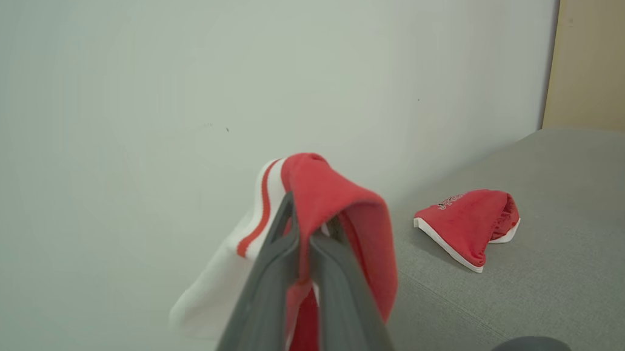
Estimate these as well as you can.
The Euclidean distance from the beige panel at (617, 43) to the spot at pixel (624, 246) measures 895 mm.
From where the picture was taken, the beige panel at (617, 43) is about 968 mm away.
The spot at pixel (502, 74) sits 1114 mm from the camera.
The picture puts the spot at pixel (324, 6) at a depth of 616 mm.
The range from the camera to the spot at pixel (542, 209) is 607 mm.
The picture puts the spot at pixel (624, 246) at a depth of 478 mm.
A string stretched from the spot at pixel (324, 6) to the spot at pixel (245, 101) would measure 261 mm.
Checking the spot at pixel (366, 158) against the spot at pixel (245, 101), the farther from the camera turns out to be the spot at pixel (366, 158).
